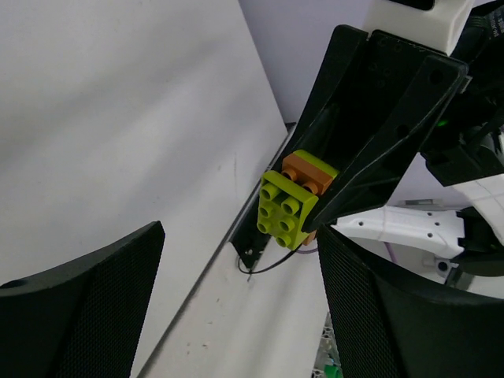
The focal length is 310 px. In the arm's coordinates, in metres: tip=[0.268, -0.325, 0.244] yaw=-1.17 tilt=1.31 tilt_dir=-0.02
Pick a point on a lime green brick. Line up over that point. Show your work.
Lime green brick: pixel (286, 204)
Spot straight below the gripper: (31, 236)
Gap right in the image ≈ 0.034 m
Gap up in the image ≈ 0.015 m
Image right, in the arm's axes = (cos(yaw), sin(yaw)) = (cos(-1.17), sin(-1.17)) = (0.390, -0.921)
Image up, in the arm's axes = (-sin(yaw), cos(yaw)) = (0.921, 0.390)
Move = gap right * image right + gap up * image up = 0.034 * (0.390, -0.921) + 0.015 * (0.921, 0.390) = (0.027, -0.025) m
Target = tip + move = (0.268, -0.325) + (0.027, -0.025) = (0.295, -0.350) m
Length of the move = sqrt(0.027^2 + (-0.025)^2) = 0.037 m
Lined up before moving (within 0.02 m)? 0.037 >= 0.02, so no
